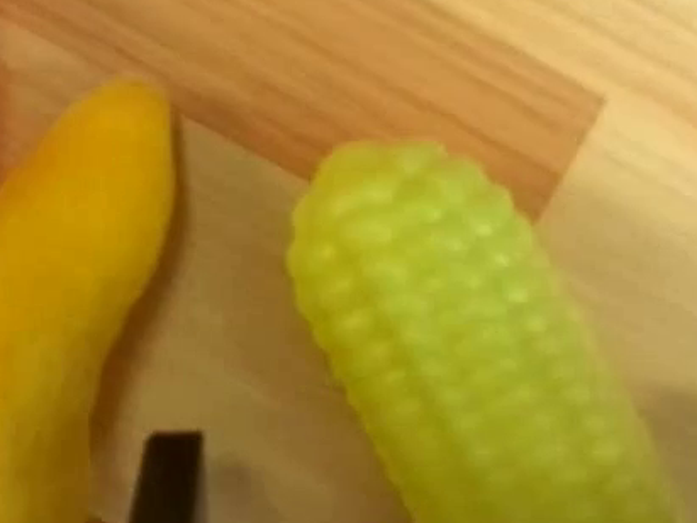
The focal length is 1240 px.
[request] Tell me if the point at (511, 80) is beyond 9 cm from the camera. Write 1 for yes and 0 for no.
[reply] 1
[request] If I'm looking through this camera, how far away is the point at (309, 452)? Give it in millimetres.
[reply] 193 mm
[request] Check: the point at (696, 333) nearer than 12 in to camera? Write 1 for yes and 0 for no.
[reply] 1
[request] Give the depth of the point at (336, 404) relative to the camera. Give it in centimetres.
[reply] 19.2 cm
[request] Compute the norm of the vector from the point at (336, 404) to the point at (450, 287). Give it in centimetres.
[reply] 3.6 cm
